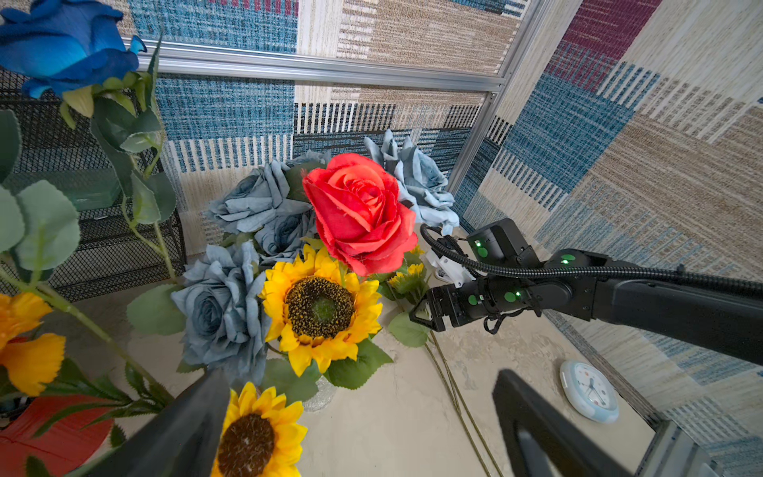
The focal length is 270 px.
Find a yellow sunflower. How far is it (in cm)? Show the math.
Pixel: (324, 315)
Opposite edges: (278, 262), (358, 350)
Size in pixels = sqrt((358 - 278)^2 + (350 - 262)^2) = 119 px
Physical size: about 8.3 cm
Depth = focal length * physical size / size in pixels = 270 * 8.3 / 119 = 18.8 cm
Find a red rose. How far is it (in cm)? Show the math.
Pixel: (366, 234)
Opposite edges: (331, 160), (393, 271)
Size in pixels = sqrt((393 - 331)^2 + (271 - 160)^2) = 127 px
Physical size: about 7.9 cm
Depth = focal length * physical size / size in pixels = 270 * 7.9 / 127 = 16.8 cm
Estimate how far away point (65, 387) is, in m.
0.164
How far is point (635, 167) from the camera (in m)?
0.546
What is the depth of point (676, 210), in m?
0.509
